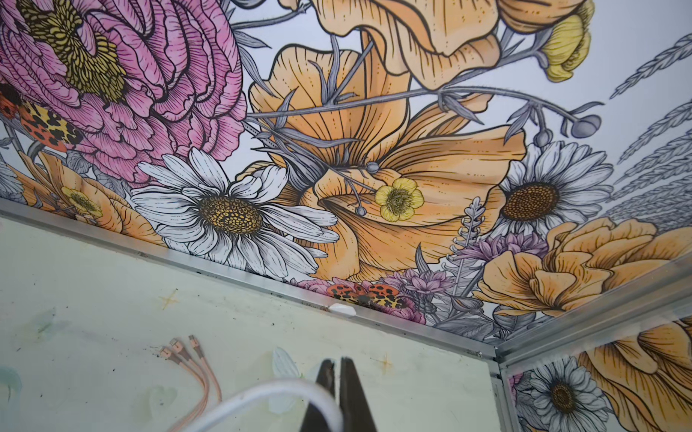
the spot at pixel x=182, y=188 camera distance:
14.4 inches.
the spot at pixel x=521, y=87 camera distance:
8.8 inches.
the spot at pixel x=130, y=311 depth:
14.8 inches.
